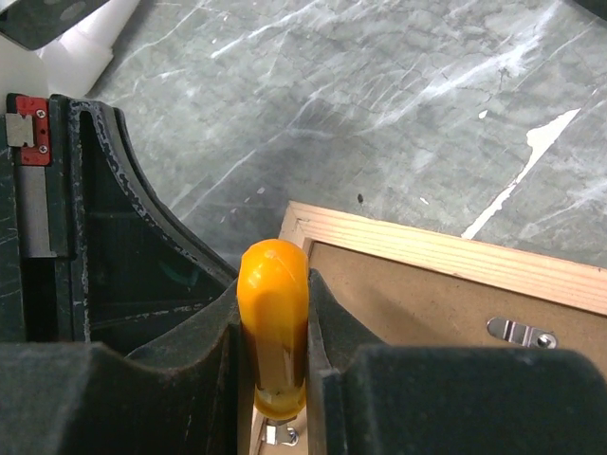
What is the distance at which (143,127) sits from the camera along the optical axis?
0.282 meters

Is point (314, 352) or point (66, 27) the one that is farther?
point (66, 27)

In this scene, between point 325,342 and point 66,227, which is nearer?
point 325,342

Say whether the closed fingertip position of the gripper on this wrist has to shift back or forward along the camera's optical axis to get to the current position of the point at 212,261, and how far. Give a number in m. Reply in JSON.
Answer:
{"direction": "forward", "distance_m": 0.019}

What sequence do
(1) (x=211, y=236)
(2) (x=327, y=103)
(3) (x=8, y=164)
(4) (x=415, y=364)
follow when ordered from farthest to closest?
(1) (x=211, y=236) > (2) (x=327, y=103) > (3) (x=8, y=164) > (4) (x=415, y=364)

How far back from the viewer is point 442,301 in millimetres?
166

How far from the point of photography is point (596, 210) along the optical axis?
0.504ft

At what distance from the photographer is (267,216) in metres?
0.222

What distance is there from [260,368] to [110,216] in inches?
3.10

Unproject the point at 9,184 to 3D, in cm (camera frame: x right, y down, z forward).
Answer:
(-8.5, -1.2, 11.6)

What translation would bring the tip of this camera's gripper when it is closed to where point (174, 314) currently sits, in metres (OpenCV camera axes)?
(-0.043, 0.016, 0.011)

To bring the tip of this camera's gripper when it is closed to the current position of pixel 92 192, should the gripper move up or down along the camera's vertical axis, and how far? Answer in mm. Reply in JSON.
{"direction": "up", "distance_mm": 30}

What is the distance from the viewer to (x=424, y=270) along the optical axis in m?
0.170

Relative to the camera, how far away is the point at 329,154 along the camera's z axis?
0.690ft

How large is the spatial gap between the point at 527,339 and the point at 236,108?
19.1 cm

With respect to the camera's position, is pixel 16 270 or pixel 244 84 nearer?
pixel 16 270

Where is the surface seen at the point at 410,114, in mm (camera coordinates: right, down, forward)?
(50, -53, 194)

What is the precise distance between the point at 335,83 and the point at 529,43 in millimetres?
90

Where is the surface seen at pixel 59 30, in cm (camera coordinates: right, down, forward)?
(-7.9, -6.3, 13.0)

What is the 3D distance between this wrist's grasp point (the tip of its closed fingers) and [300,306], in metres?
0.057

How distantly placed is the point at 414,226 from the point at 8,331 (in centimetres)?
15.6

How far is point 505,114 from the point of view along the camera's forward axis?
17.4 centimetres

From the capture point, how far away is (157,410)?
4.7 centimetres

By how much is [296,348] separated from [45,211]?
0.089m

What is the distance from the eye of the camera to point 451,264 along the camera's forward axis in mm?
156

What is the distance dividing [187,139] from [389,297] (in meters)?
0.163

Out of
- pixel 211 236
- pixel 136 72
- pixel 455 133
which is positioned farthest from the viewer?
pixel 136 72
